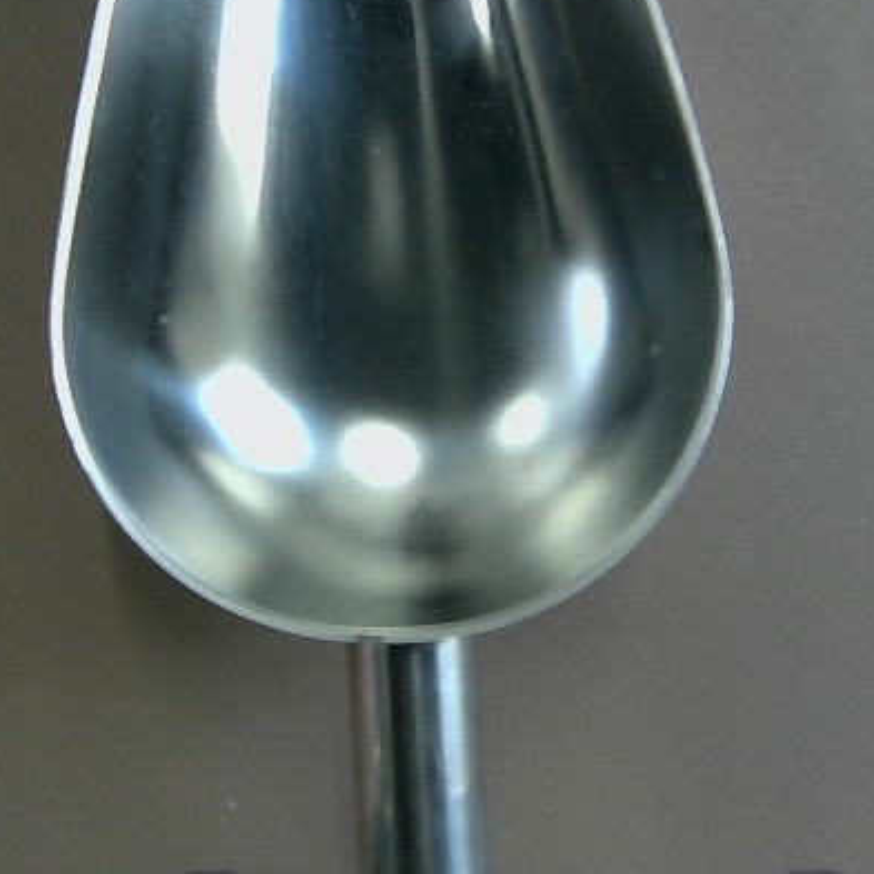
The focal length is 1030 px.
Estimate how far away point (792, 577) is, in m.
0.187
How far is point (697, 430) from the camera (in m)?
0.148
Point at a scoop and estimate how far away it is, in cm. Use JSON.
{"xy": [394, 301], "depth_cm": 17.0}
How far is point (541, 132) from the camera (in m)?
0.170
